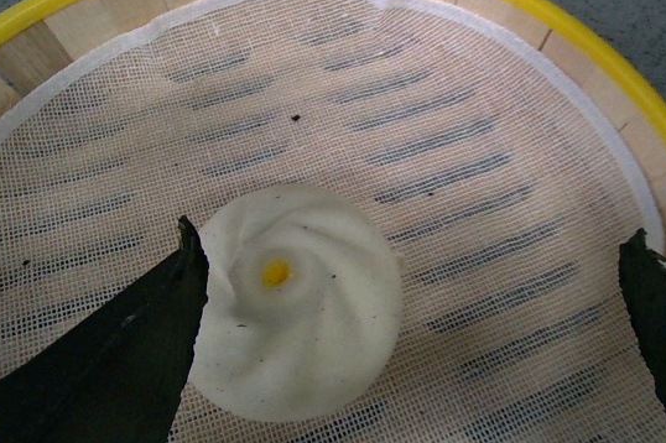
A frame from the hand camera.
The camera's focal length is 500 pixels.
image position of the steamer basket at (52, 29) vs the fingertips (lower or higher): higher
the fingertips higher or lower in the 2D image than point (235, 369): higher
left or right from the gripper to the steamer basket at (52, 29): left
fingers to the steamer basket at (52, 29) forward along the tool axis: 7 centimetres
